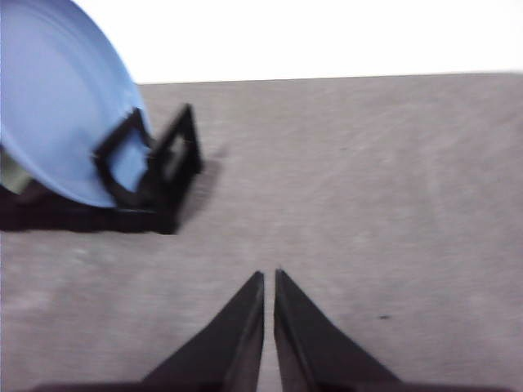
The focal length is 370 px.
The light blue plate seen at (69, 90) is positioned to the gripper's left.
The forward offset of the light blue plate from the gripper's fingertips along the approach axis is 25 centimeters.
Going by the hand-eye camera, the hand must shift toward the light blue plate up.
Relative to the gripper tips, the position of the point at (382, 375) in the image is lower.
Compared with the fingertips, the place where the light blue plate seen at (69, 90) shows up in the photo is higher.
